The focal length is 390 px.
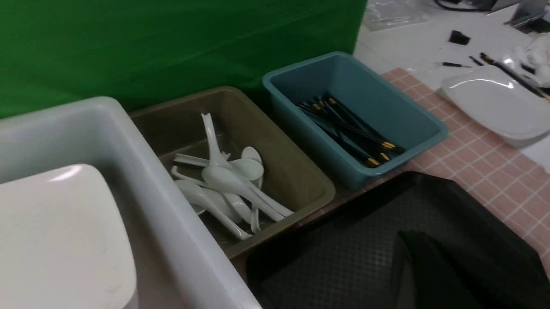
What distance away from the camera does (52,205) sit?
1.629 feet

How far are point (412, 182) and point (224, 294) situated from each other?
1.470 feet

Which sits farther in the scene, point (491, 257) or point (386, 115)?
point (386, 115)

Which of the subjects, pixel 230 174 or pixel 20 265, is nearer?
pixel 20 265

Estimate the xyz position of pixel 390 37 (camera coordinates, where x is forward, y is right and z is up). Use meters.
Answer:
(1.101, 0.323, 0.346)

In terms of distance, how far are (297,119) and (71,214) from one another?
1.290 feet

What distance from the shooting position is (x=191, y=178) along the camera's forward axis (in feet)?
2.094

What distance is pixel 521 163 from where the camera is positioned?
801 mm

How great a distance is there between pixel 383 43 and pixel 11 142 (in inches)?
35.60

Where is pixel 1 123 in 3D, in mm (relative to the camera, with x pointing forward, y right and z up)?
(487, -345, 45)

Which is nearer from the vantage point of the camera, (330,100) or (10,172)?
(10,172)

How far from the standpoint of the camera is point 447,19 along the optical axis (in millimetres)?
1229

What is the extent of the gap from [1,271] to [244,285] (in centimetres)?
28.3

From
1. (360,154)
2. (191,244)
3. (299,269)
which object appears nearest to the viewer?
(191,244)

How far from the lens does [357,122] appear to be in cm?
83.2

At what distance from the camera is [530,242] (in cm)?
66.2

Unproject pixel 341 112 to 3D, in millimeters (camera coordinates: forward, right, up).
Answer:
(847, 142, 103)

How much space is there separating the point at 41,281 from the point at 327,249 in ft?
1.233

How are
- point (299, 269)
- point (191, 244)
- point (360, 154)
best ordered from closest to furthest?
point (191, 244)
point (299, 269)
point (360, 154)

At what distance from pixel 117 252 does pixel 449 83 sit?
82.4cm

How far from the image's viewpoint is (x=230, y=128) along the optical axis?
2.421 ft

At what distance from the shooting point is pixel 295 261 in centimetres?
57.1

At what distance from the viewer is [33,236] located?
0.470 metres
